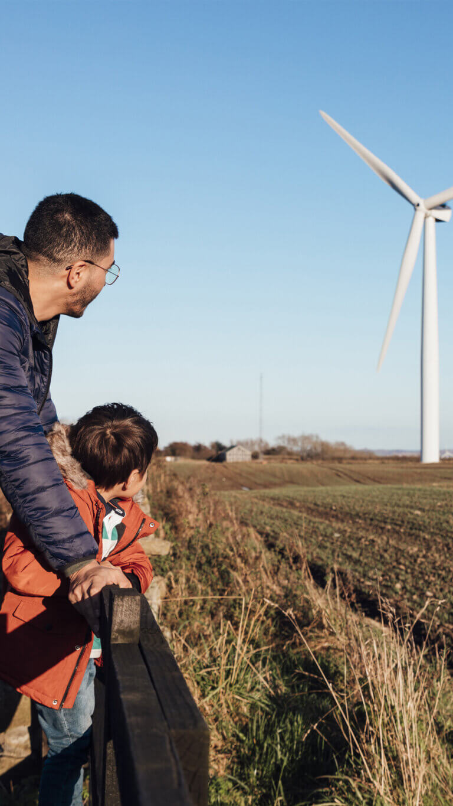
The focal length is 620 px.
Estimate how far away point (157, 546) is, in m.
5.434
